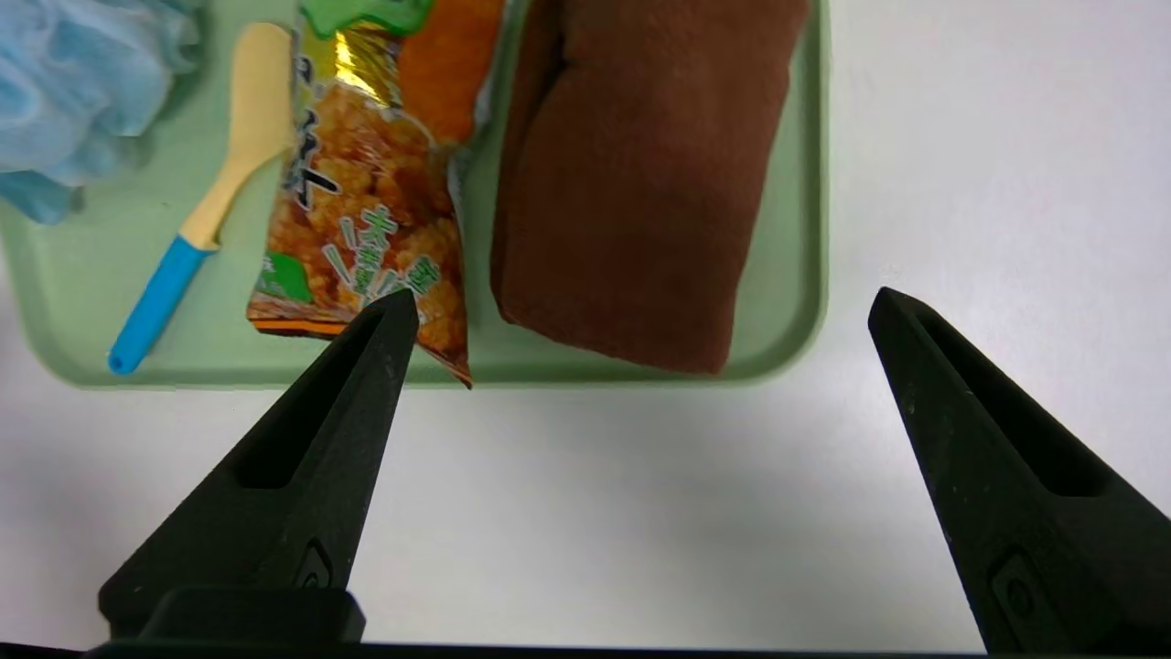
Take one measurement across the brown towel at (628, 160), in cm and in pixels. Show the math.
Actual span ≈ 8.5 cm
Endpoints: (507, 132), (761, 191)
Span in pixels = sqrt((761 - 507)^2 + (191 - 132)^2) = 261 px
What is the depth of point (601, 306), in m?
0.181
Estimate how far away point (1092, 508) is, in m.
0.069
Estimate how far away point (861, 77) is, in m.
0.208
